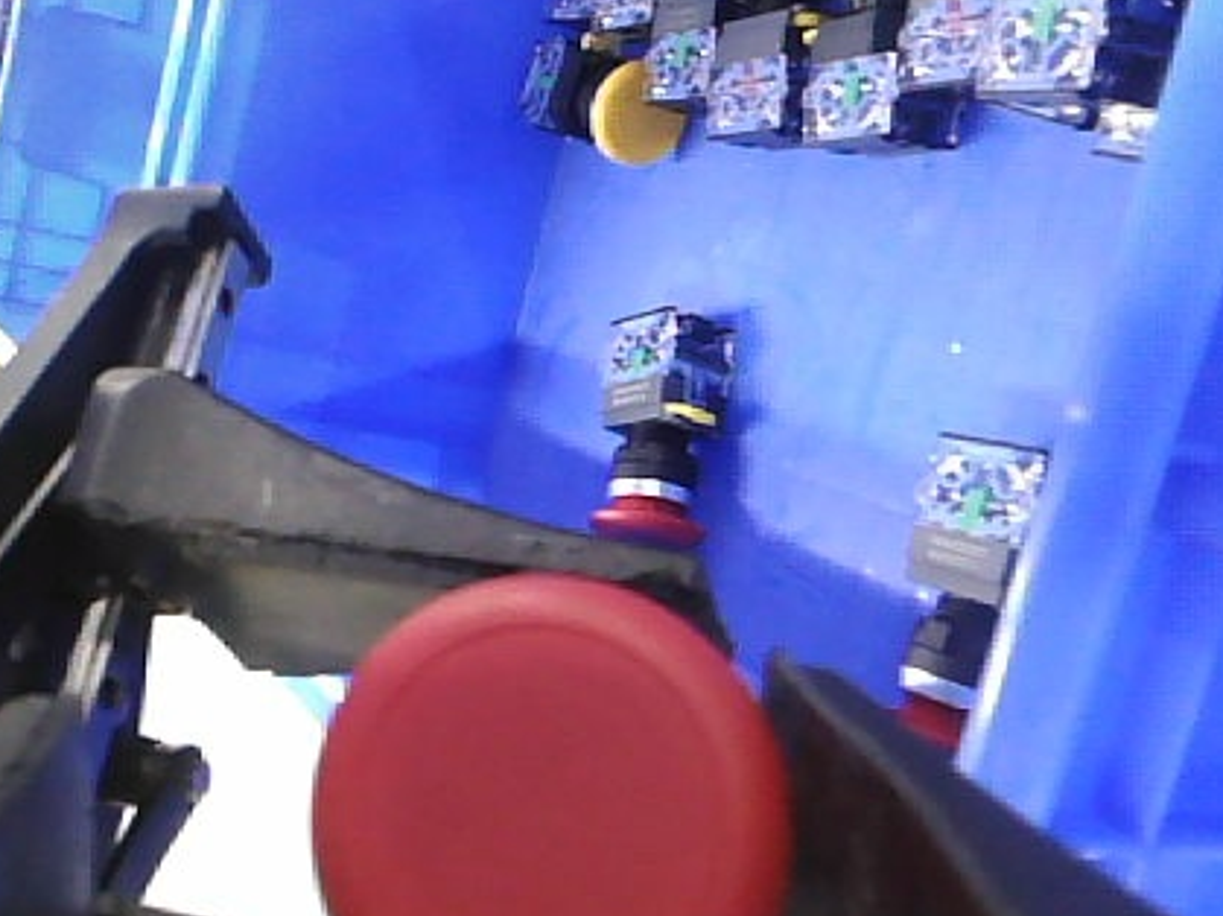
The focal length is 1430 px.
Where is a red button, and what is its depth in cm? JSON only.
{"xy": [553, 792], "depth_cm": 10.1}
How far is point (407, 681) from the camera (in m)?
0.10
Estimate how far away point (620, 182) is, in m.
0.52
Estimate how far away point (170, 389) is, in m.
0.17
